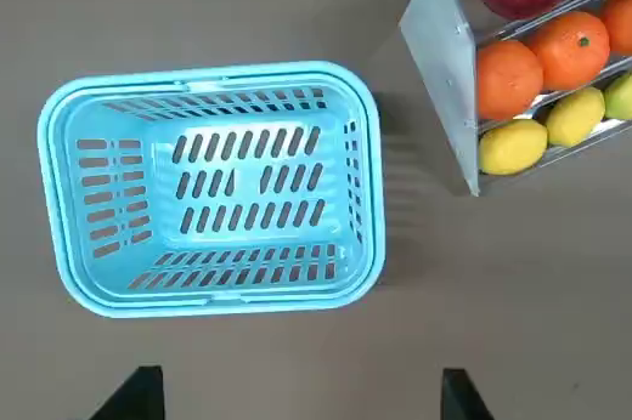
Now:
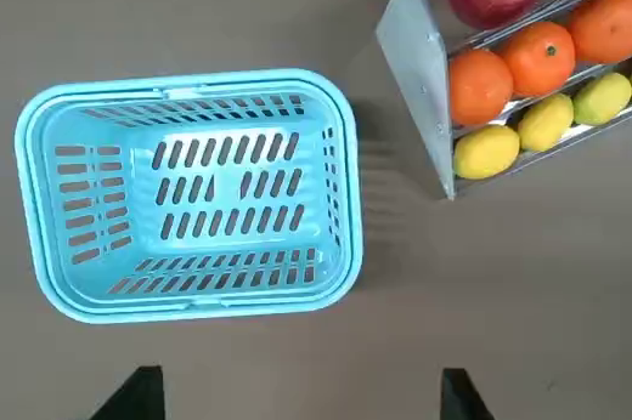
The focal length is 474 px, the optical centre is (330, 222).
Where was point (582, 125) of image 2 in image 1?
[614, 120]
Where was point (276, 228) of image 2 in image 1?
[296, 224]
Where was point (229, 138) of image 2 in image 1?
[249, 133]
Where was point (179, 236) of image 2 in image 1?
[199, 230]
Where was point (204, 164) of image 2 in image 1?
[225, 158]
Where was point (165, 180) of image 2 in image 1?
[186, 174]
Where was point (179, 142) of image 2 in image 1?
[199, 136]
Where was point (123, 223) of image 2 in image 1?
[143, 217]
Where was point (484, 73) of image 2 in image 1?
[512, 66]
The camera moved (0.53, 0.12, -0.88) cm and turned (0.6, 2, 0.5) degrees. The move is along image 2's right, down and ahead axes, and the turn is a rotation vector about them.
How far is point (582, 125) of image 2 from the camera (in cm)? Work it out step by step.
Match in image 1: (614, 120)
Lens distortion: small
Without the rotation = (614, 120) rotated by (-0.6, -2, -0.5) degrees = (591, 125)
Shift in x = 591 - 582 = 9 px, too small to triangulate
Depth ≈ 61.4 cm
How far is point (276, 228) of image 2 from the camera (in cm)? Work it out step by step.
Match in image 1: (296, 224)
Lens distortion: small
Without the rotation = (296, 224) rotated by (-0.6, -2, -0.5) degrees = (279, 229)
Shift in x = 279 - 276 = 3 px, too small to triangulate
Depth ≈ 63.5 cm
